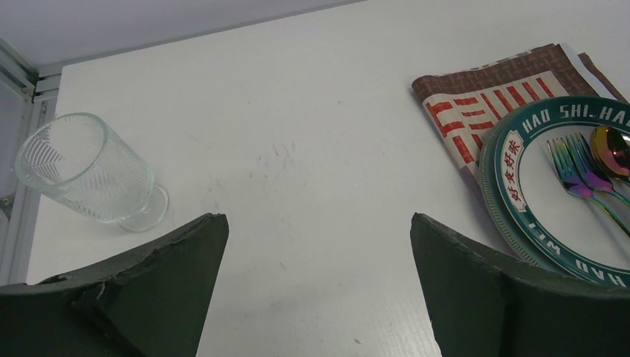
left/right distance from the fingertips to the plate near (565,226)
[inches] Right 8.6 inches.
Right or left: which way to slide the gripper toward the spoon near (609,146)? Right.
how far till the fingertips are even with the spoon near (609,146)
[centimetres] 13.6 centimetres.
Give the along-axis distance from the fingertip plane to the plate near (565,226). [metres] 0.068 metres.
